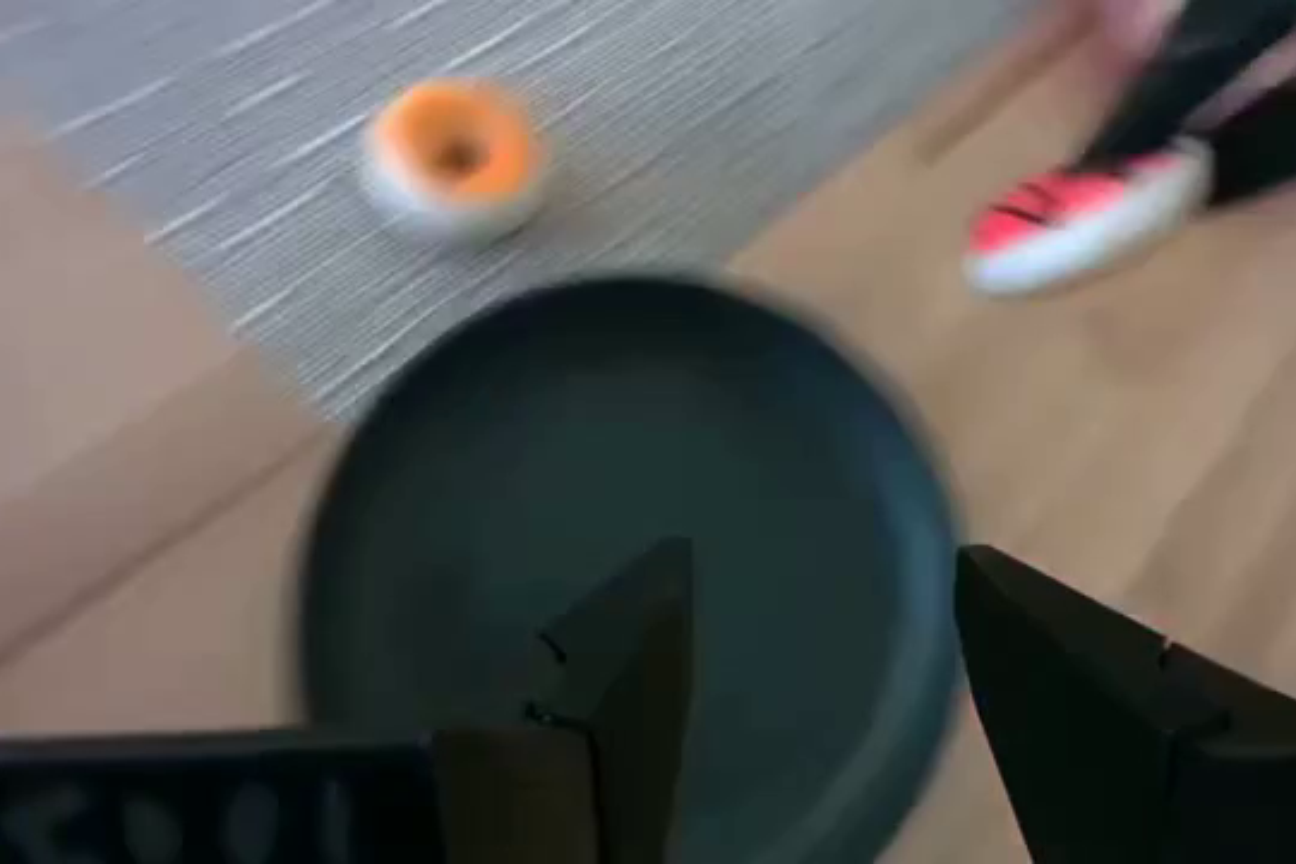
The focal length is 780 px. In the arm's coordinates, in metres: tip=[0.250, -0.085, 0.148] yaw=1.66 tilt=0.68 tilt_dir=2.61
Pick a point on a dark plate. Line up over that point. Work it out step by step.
Dark plate: pixel (594, 507)
Where the gripper would land: (593, 585)
Gap right in the image ~ -0.002 m
Gap up in the image ~ 0.024 m
Image right, in the arm's axes = (cos(yaw), sin(yaw)) = (cos(1.66), sin(1.66)) = (-0.089, 0.996)
Image up, in the arm's axes = (-sin(yaw), cos(yaw)) = (-0.996, -0.089)
Move = gap right * image right + gap up * image up = -0.002 * (-0.089, 0.996) + 0.024 * (-0.996, -0.089) = (-0.024, -0.004) m
New position = tip + move = (0.250, -0.085) + (-0.024, -0.004) = (0.226, -0.089) m
Distance to move = sqrt((-0.024)**2 + (-0.004)**2) = 0.024 m
Lined up to begin with (within 0.02 m)? 0.024 >= 0.02, so no
